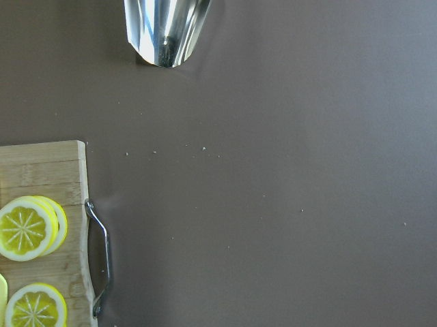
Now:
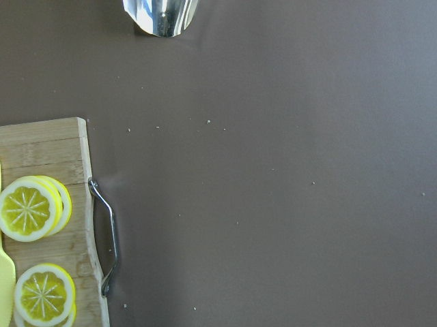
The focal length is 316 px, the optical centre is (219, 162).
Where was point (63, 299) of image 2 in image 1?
[54, 319]
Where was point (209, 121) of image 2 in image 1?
[204, 148]
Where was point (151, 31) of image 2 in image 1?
[153, 61]
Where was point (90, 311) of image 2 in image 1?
out of view
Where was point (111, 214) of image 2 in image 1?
[106, 236]
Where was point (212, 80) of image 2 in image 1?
[208, 109]
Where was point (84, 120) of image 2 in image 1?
[83, 144]
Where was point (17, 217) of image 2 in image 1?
[13, 236]
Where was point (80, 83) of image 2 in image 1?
[82, 107]
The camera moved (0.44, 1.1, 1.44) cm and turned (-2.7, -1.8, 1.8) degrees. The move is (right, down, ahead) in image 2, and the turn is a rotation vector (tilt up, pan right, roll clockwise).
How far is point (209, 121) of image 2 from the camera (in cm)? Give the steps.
Match in image 1: (204, 148)
Lens distortion: small
Corrected for the turn = (204, 148) rotated by (2.7, 1.8, -1.8) degrees = (213, 133)
Parallax in y = 133 - 121 = 12 px
Pixels from centre = 133 - 162 = -29 px
Depth = (focal length × move down - pixels from centre × move ahead) / parallax = (316 × 1.1 - (-29) × 1.44) / 12 = (347.6 - (-41.76)) / 12 = 389.36 / 12 = 32.4 cm
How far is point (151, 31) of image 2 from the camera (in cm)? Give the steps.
Match in image 1: (153, 61)
Lens distortion: small
Corrected for the turn = (153, 61) rotated by (2.7, 1.8, -1.8) degrees = (159, 47)
Parallax in y = 47 - 31 = 16 px
Pixels from centre = 47 - 162 = -115 px
Depth = (focal length × move down - pixels from centre × move ahead) / parallax = (316 × 1.1 - (-115) × 1.44) / 16 = (347.6 - (-165.6)) / 16 = 513.2 / 16 = 32.1 cm
